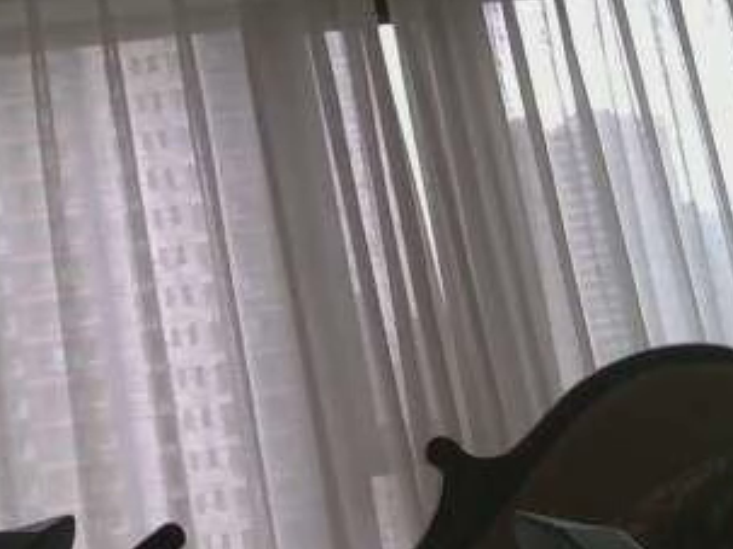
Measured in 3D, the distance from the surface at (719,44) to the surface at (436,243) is 1.04 m.
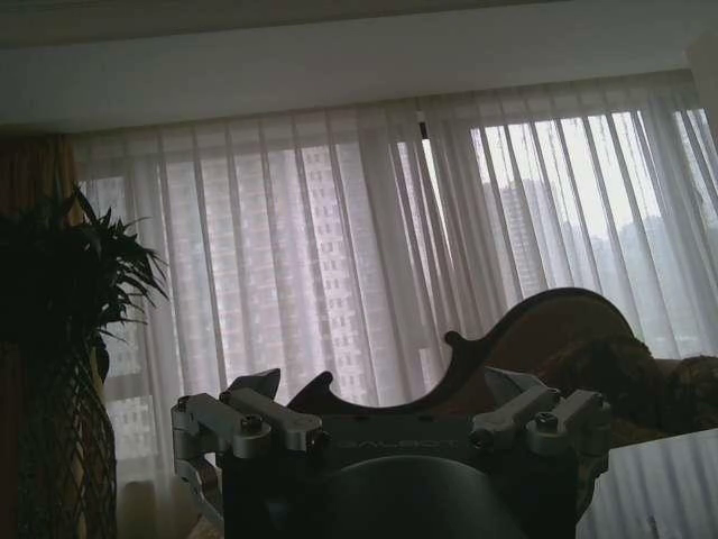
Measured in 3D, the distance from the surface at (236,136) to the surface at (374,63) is 0.92 m.
